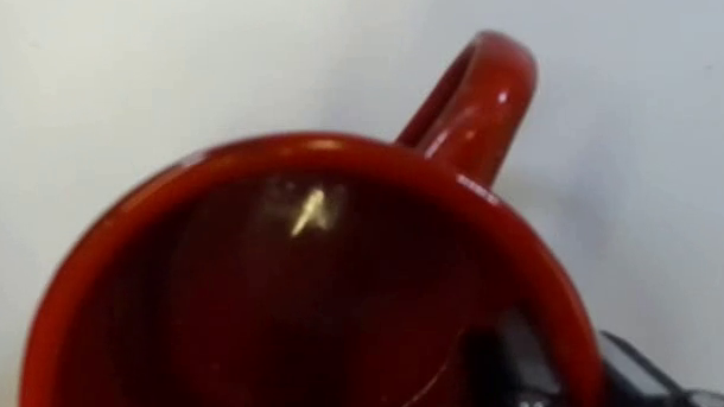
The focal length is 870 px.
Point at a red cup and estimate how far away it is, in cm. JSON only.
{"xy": [266, 300], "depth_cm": 18.2}
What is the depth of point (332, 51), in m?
0.207
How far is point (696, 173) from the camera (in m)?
0.219
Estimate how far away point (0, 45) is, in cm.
20.3
